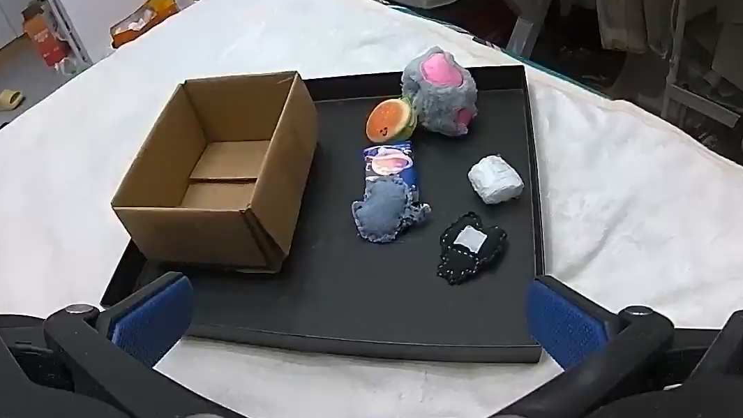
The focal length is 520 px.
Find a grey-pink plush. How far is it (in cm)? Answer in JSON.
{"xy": [440, 92], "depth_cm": 53.9}
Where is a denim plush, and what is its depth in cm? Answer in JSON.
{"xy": [384, 213], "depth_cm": 48.9}
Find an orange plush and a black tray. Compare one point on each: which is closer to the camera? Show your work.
Orange plush: at (391, 120), depth: about 56.4 cm
Black tray: at (365, 321), depth: about 43.6 cm
Comparison: 43.6 < 56.4
Closer to the camera: black tray
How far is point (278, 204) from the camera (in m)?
0.47
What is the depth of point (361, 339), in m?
0.42
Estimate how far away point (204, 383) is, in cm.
41.8
